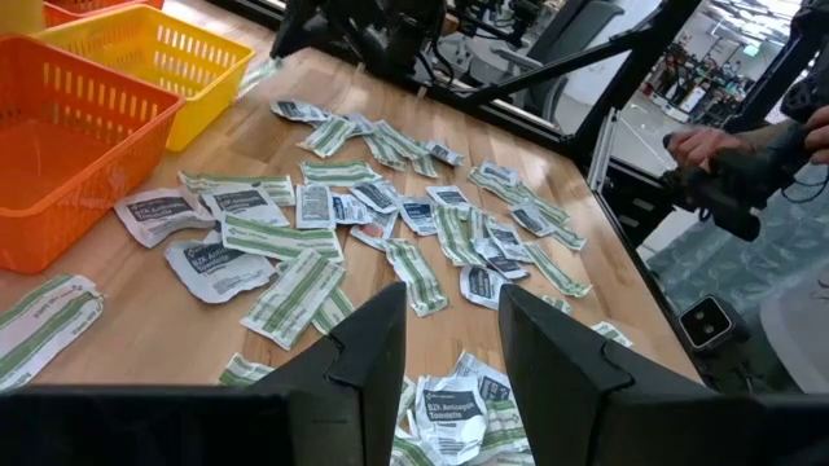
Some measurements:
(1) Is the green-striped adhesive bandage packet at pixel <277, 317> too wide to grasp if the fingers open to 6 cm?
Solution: No
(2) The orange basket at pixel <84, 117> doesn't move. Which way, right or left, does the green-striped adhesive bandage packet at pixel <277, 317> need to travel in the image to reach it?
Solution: Left
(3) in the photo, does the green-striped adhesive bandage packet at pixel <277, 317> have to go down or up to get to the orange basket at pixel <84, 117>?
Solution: Up
